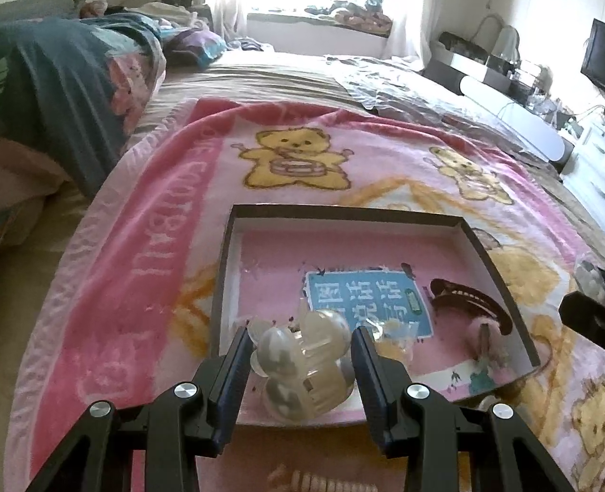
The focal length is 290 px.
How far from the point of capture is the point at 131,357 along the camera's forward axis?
0.694 ft

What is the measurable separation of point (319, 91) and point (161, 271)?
29.92 inches

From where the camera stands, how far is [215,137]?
0.493 metres

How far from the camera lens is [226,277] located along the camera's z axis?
0.267 meters

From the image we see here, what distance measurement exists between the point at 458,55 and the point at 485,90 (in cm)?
50.4

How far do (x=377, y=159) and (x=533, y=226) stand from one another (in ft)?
1.142

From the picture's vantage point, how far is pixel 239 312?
0.259 metres

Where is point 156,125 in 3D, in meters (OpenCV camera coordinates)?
(-0.314, -0.266, 0.544)

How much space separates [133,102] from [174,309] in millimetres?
322

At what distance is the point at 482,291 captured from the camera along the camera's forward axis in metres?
0.305

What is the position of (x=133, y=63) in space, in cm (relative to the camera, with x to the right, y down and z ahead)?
(-26.1, -29.0, 33.6)

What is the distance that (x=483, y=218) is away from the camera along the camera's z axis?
1.430 ft

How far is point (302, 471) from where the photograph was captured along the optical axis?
0.539 feet

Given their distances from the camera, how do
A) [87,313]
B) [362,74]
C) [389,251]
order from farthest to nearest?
1. [362,74]
2. [389,251]
3. [87,313]

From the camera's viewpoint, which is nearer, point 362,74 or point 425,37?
point 362,74

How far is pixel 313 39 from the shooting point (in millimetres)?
2189

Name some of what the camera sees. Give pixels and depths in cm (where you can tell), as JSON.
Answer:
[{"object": "folded quilt", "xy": [39, 86]}, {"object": "shallow box", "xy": [225, 267], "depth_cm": 26.2}, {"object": "dark brown hair clip", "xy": [468, 300], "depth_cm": 26.9}, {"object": "pale comb-like clip", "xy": [334, 488], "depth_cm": 14.6}, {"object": "pink bear blanket", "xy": [120, 295], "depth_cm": 25.2}]

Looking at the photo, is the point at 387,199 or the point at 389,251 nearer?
the point at 389,251
